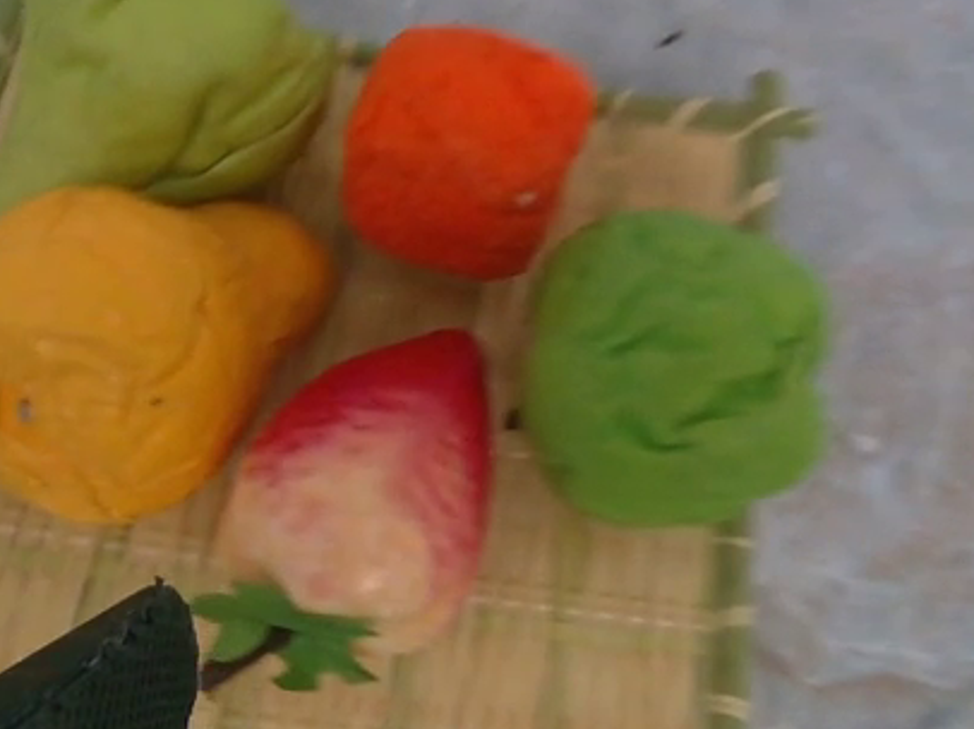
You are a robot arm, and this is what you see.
Q1. If this image were mirrored top-to-bottom, would the red-pink strawberry near <370, 480> then be to the left or right of the yellow-green pear?
A1. right

Q2. If a robot asked for the item further left, in the camera's view, chose wrongly, which did it take, the red-pink strawberry near <370, 480> or the yellow-green pear?
A2. the red-pink strawberry

